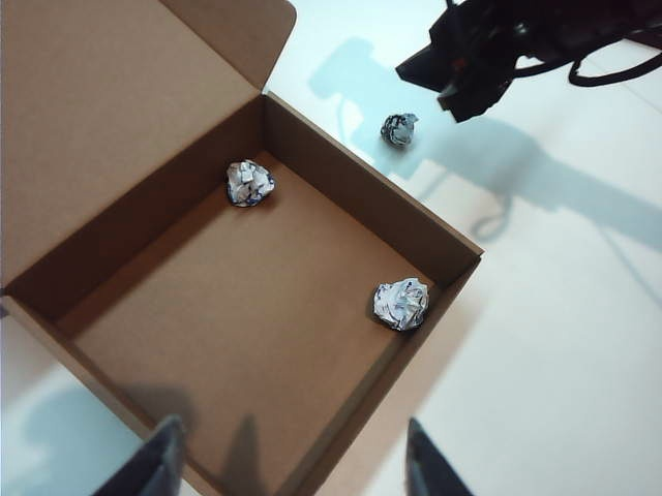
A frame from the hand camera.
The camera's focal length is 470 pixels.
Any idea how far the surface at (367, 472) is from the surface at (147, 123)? Approximately 0.257 metres
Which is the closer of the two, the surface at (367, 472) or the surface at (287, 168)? The surface at (367, 472)
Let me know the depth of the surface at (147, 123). Approximately 0.295 metres
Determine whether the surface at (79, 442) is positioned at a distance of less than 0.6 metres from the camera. Yes
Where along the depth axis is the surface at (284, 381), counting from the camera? Approximately 0.305 metres
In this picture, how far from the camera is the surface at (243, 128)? Approximately 0.336 metres
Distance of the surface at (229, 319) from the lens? Approximately 0.315 metres
